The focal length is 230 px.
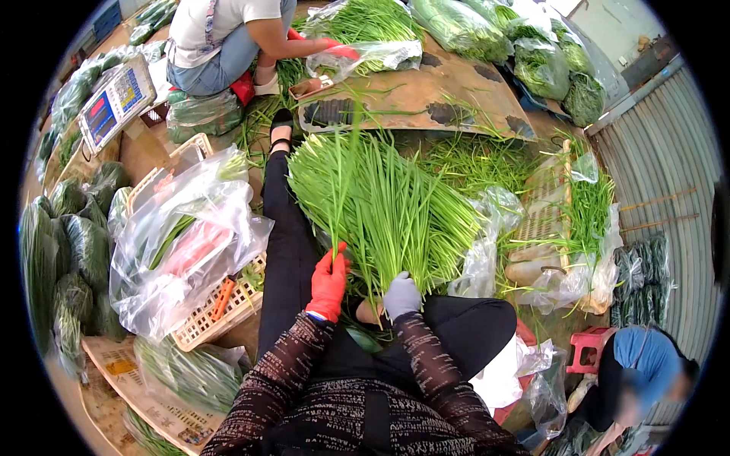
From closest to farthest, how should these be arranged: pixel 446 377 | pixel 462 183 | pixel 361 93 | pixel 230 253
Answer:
pixel 446 377 < pixel 230 253 < pixel 361 93 < pixel 462 183

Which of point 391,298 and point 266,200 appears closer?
point 391,298

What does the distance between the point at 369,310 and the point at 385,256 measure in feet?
0.522

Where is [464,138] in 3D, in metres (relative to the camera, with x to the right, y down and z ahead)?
(0.409, -0.421, 0.921)

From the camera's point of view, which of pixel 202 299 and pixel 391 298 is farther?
pixel 391 298

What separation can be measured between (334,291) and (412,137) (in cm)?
75.6

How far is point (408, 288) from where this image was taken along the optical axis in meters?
0.499

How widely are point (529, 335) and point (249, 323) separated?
980mm

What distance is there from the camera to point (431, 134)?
2.918ft

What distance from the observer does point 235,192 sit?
12.71 inches

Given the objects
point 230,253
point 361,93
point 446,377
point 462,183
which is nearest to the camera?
point 446,377

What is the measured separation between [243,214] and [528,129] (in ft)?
4.254

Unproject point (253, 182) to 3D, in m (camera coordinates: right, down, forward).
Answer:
(-0.413, -0.178, 0.725)

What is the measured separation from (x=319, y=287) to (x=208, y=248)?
25.8cm

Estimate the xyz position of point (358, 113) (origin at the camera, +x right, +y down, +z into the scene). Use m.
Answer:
(-0.049, -0.423, 0.742)

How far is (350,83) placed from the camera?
0.764 metres

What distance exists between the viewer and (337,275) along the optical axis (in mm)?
440

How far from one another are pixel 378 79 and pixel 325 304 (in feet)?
2.834

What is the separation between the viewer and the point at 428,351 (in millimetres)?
381

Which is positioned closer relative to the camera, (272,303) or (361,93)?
(272,303)

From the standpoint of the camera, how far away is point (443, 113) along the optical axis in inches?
33.74

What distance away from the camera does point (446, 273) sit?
63.1 cm

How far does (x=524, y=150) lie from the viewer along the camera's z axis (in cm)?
103.9
